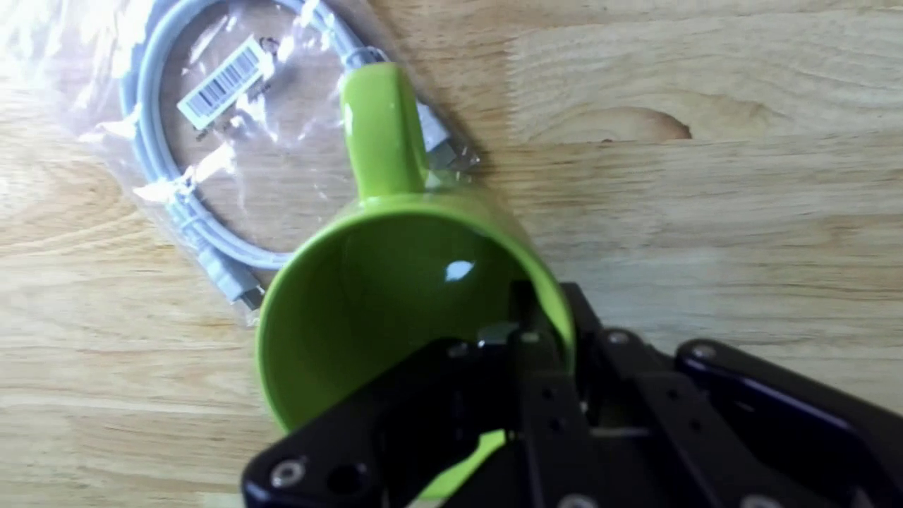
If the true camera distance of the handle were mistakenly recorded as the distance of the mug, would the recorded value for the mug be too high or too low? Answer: Too low
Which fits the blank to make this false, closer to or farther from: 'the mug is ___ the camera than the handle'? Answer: Closer to
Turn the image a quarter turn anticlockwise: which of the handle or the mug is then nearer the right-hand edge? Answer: The mug
